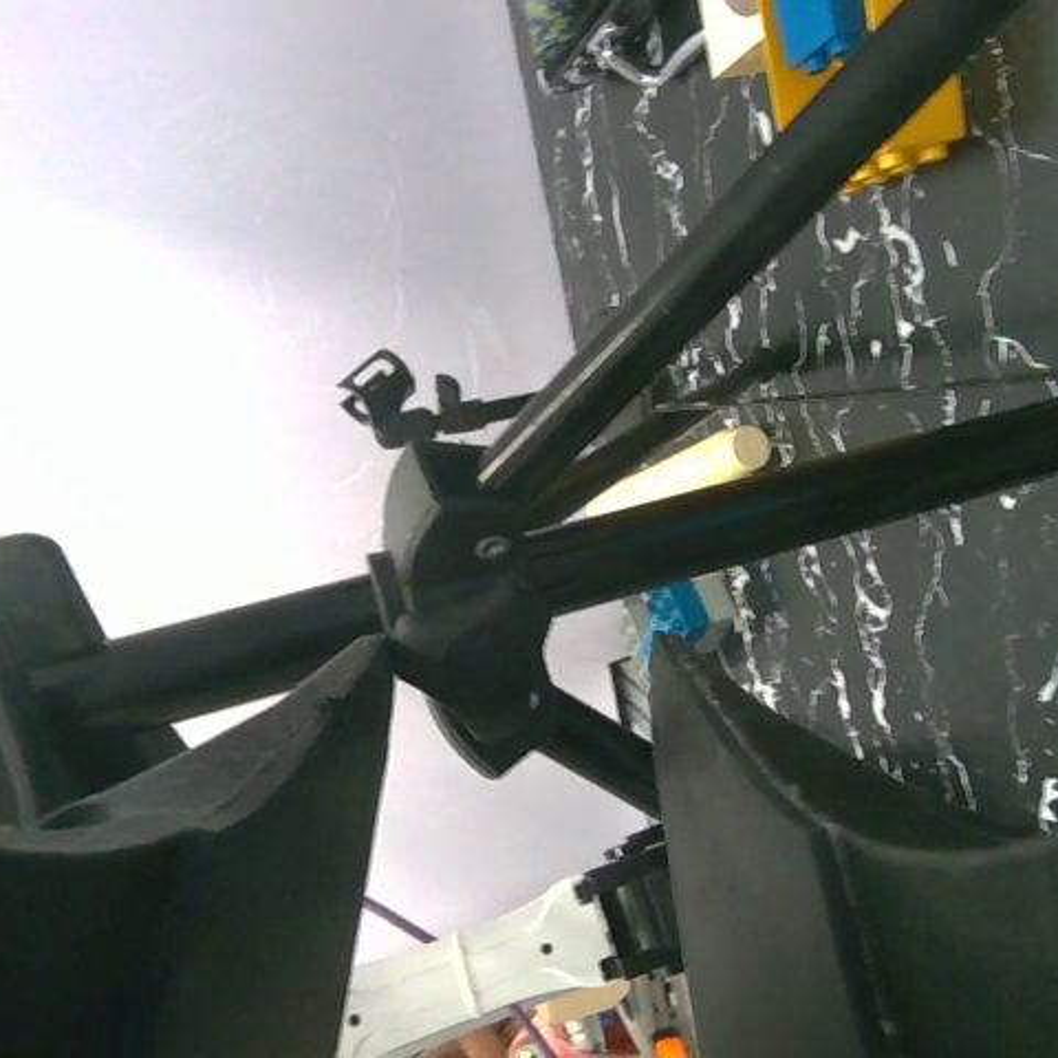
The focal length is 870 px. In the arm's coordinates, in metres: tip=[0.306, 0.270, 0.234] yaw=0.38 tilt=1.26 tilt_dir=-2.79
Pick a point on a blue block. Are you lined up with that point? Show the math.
Blue block: at (825, 31)
Going straight down, the gripper lands at: (521, 652)
Offset right in the picture ≈ -0.209 m, after correcting for the viewing angle (in raw pixels, the point is right of the landing spot)
Offset up in the picture ≈ 0.018 m
Picture right, in the arm's axes = (cos(yaw), sin(yaw)) = (cos(0.38), sin(0.38)) = (0.929, 0.371)
Picture up, in the arm's axes = (-sin(yaw), cos(yaw)) = (-0.371, 0.929)
Move = offset right × picture right + offset up × picture up = -0.209 × (0.929, 0.371) + 0.018 × (-0.371, 0.929) = (-0.201, -0.061) m
Goal = tip + move = (0.306, 0.270) + (-0.201, -0.061) = (0.105, 0.209) m
Distance to move = √((-0.201)² + (-0.061)²) = 0.210 m
Lined up (within 0.02 m)? 0.210 ≥ 0.02, so no
